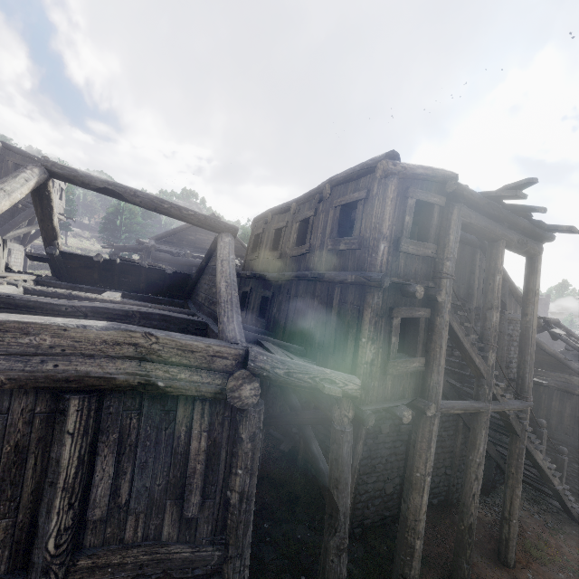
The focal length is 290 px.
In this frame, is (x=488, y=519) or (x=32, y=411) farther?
(x=488, y=519)

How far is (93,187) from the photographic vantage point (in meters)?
7.62

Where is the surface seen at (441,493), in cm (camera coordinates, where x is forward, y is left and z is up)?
(1097, -574, -773)

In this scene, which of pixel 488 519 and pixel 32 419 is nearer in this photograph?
pixel 32 419

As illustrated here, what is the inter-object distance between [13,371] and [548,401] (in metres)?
21.0

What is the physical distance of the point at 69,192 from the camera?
35562mm

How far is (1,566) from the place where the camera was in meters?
3.46

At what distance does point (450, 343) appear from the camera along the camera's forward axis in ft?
35.9

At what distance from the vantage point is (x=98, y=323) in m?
3.99

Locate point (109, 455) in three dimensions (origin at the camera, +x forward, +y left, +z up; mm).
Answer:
(3850, 2388, -2208)

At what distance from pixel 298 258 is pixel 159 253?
12.6 metres

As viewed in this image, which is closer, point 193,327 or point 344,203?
point 193,327

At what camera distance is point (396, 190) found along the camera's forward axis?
6594 mm

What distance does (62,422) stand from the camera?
3586 millimetres

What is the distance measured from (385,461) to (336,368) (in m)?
4.92

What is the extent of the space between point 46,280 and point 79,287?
979 millimetres

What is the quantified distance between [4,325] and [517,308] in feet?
55.4

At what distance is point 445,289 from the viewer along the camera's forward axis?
7.23 meters

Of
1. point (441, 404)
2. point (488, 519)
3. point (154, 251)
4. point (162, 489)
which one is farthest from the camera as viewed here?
point (154, 251)

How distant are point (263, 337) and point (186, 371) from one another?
3.01 meters

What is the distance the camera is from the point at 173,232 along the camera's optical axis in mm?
21297

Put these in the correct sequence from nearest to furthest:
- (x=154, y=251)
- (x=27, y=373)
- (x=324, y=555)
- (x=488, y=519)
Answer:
(x=27, y=373)
(x=324, y=555)
(x=488, y=519)
(x=154, y=251)

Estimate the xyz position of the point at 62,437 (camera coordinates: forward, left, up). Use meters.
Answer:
(3.57, 2.80, -1.83)
